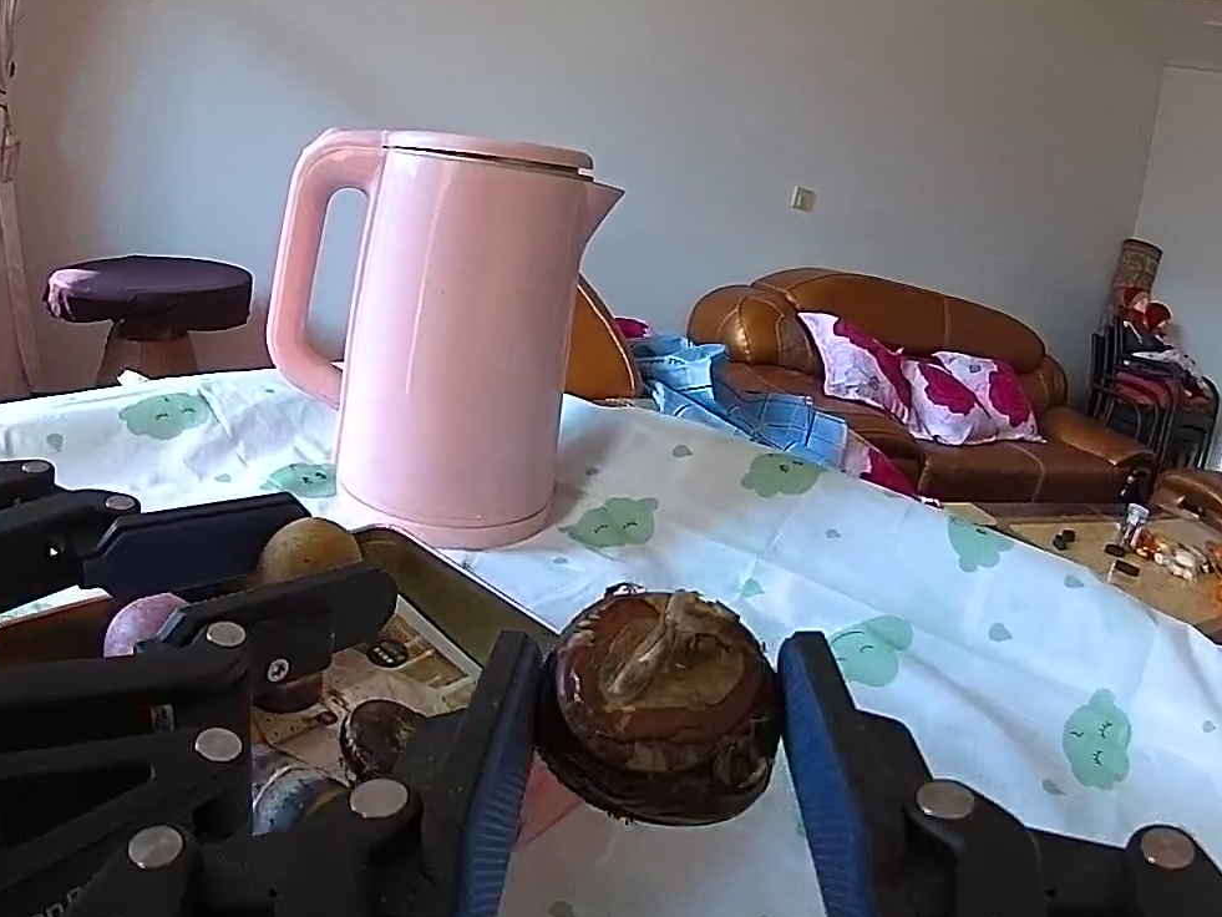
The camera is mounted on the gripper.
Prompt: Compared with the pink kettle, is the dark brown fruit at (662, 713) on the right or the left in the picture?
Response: Right

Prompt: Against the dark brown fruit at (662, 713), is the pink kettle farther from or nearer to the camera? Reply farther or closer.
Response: Farther

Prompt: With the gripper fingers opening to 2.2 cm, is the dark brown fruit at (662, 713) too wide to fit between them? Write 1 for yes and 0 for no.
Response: 1

